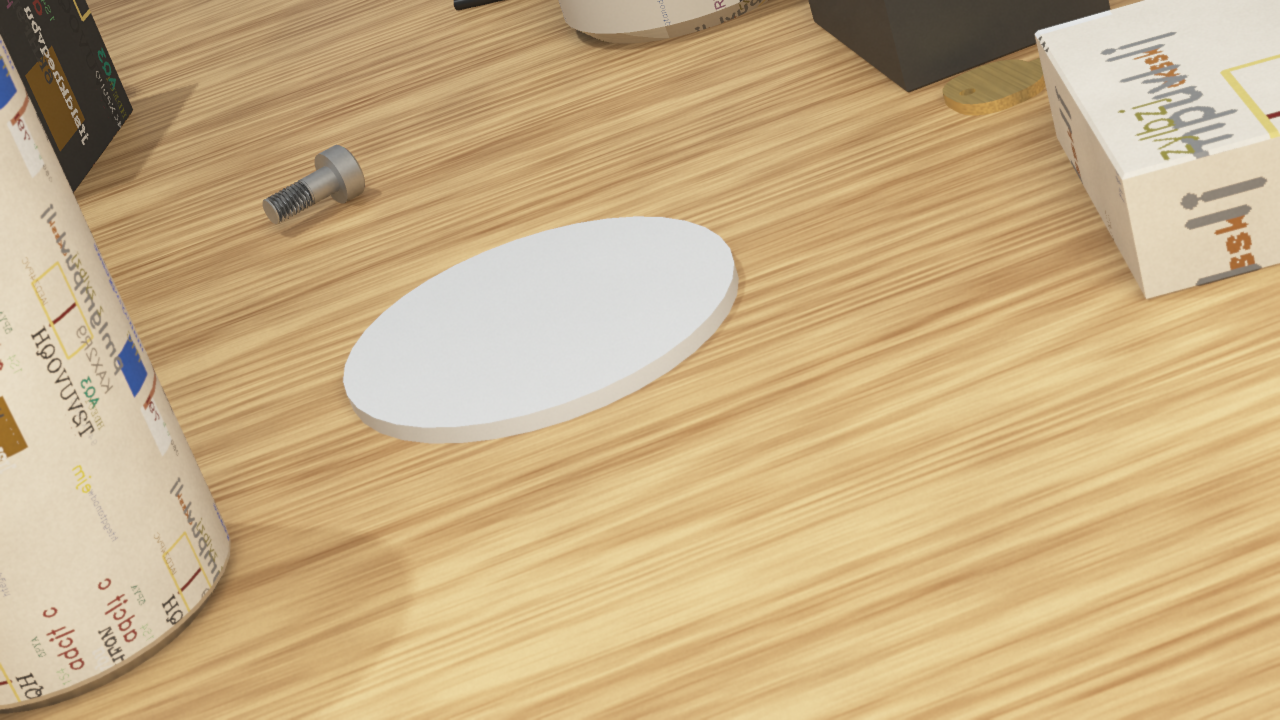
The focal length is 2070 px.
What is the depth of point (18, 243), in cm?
35.5
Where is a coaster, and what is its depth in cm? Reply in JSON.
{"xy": [541, 330], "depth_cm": 45.4}
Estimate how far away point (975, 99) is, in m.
0.498
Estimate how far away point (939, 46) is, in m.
0.518
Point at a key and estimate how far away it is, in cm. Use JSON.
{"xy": [994, 87], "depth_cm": 50.1}
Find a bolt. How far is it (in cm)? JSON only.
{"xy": [319, 185], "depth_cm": 56.3}
